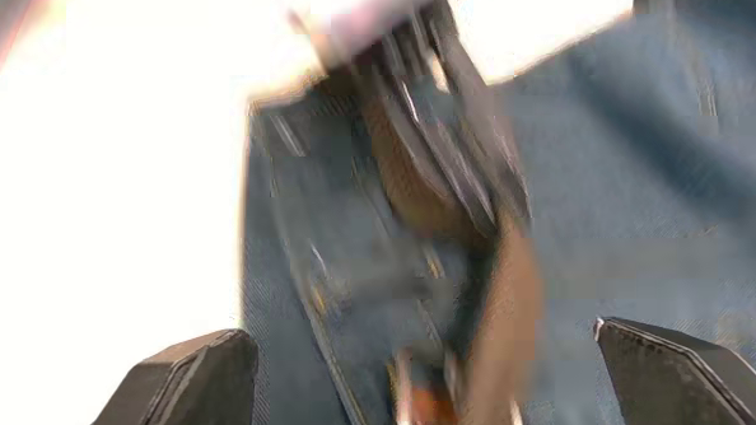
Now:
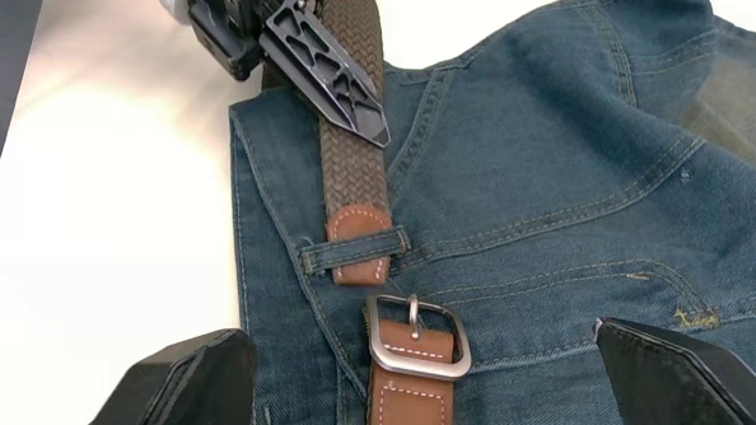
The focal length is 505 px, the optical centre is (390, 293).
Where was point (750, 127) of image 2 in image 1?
out of view
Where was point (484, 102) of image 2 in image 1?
[537, 121]
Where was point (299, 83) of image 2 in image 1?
moved
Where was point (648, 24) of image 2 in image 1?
[732, 40]
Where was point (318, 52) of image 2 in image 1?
moved
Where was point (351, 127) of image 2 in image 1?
moved
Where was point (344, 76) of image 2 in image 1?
moved
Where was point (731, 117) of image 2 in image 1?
out of view
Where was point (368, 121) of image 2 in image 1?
moved
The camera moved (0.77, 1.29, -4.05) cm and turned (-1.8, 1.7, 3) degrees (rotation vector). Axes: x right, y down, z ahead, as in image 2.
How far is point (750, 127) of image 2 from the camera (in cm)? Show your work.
In image 1: out of view, so can't triangulate
Depth by eye ≈ 30.9 cm
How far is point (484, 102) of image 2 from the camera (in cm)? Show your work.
In image 1: (537, 121)
Lens distortion: small
With the camera's turn undone = (537, 121) rotated by (1.8, -1.7, -3) degrees = (513, 97)
Disparity in x = 513 − 484 = 29 px
Pixels from centre = 513 − 390 = 123 px
Depth = (focal length × move right − pixels from centre × move ahead) / disparity = (505 × 0.77 − 123 × (-4.05)) / 29 = (388.85 − (-498.15)) / 29 = 887 / 29 = 30.6 cm
